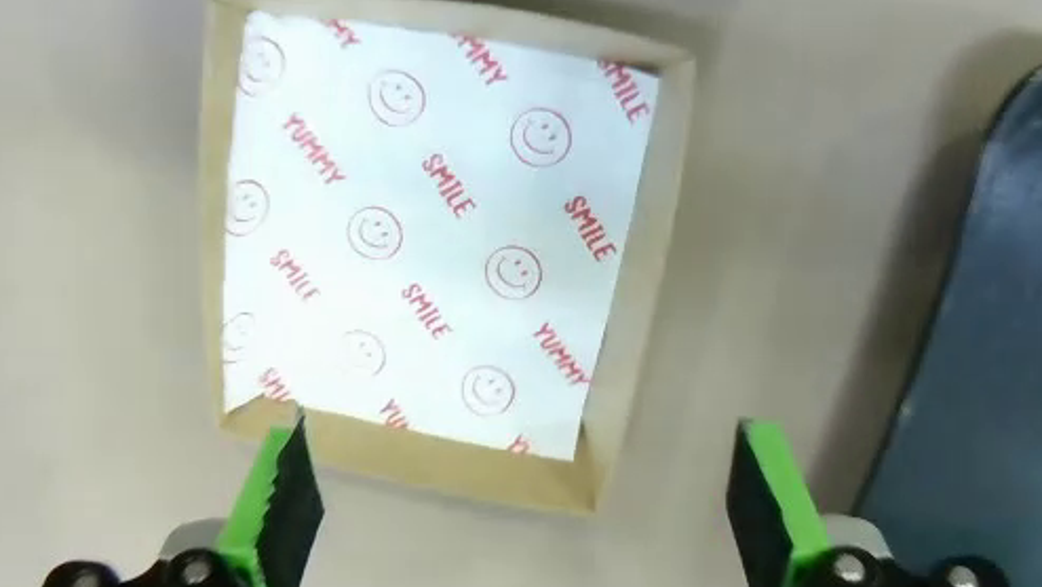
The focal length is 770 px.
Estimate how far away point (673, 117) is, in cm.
20.2
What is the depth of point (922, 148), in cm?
20.6
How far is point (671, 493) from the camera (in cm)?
25.6
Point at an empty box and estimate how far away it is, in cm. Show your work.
Location: (425, 463)
Endpoints: (204, 208), (660, 280)
Size in the image = sqrt((660 - 204)^2 + (280 - 208)^2) = 462 px
True size: about 14.1 cm
Distance = focal length * true size / size in the image = 770 * 14.1 / 462 = 23.5 cm
